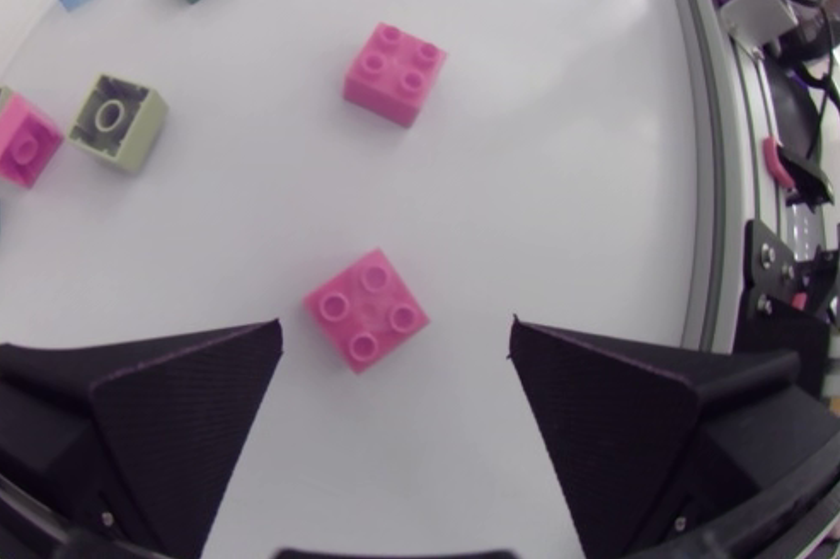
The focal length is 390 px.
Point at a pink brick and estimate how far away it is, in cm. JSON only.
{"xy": [368, 307], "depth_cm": 12.5}
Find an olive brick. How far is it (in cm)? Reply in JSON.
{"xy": [118, 120], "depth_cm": 11.4}
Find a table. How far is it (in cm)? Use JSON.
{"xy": [581, 155], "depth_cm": 17.3}
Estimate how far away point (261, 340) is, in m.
0.097
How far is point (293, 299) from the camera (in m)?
0.139
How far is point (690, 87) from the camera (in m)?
0.208
